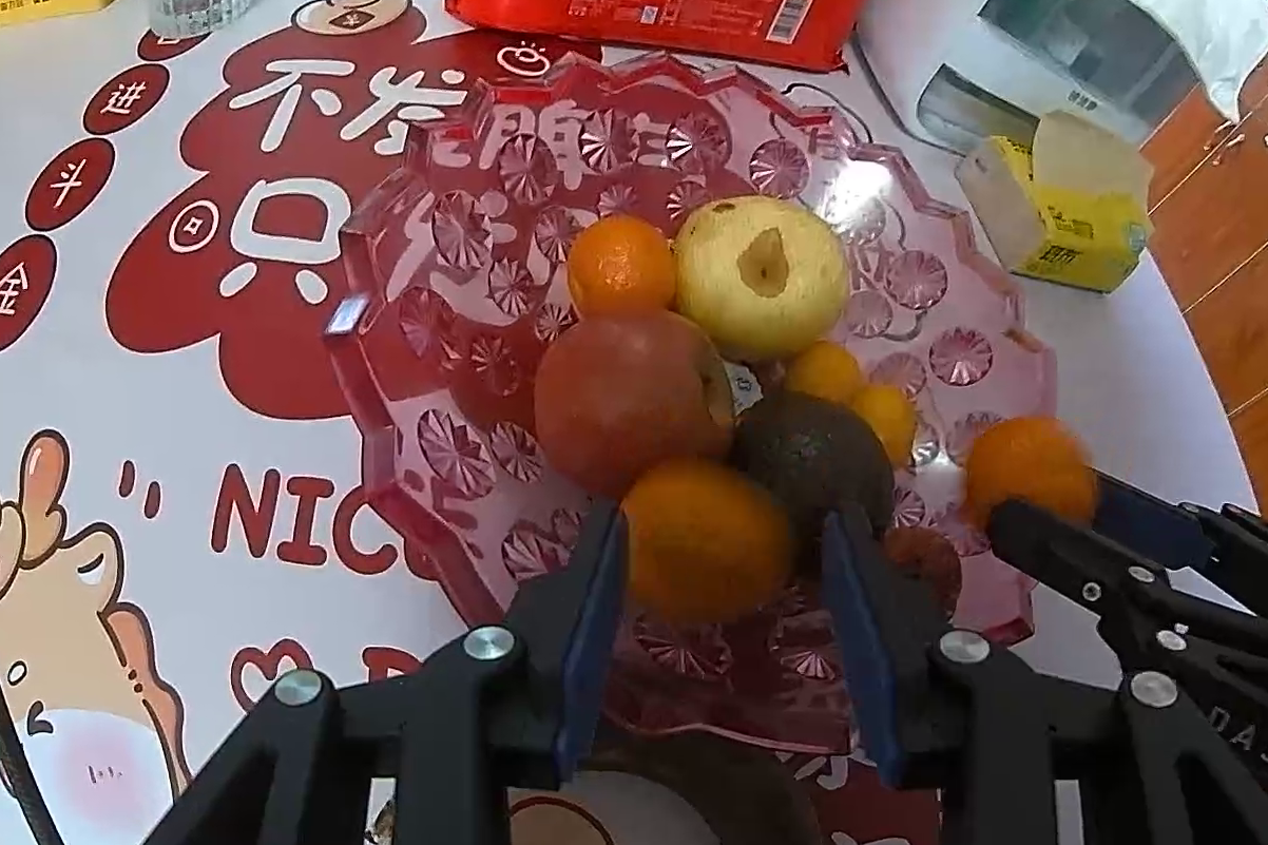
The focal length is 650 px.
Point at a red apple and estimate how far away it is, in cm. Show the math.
Pixel: (627, 405)
Endpoints: (536, 437), (719, 354)
Size in pixels = sqrt((719 - 536)^2 + (437 - 354)^2) = 201 px
Real size: about 6.3 cm
Distance from the camera = focal length * real size / size in pixels = 650 * 6.3 / 201 = 20.4 cm
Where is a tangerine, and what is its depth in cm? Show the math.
Pixel: (621, 268)
Endpoints: (566, 270), (675, 258)
Size in pixels = sqrt((675 - 566)^2 + (270 - 258)^2) = 110 px
Real size: about 4.1 cm
Distance from the camera = focal length * real size / size in pixels = 650 * 4.1 / 110 = 24.2 cm
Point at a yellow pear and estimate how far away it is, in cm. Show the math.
Pixel: (764, 279)
Endpoints: (677, 283), (848, 274)
Size in pixels = sqrt((848 - 677)^2 + (283 - 274)^2) = 171 px
Real size: about 6.7 cm
Distance from the camera = focal length * real size / size in pixels = 650 * 6.7 / 171 = 25.5 cm
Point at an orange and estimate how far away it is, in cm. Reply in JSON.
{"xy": [706, 542], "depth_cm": 15.7}
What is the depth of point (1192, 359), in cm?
48.9
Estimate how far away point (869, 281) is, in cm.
30.1
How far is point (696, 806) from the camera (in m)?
0.166
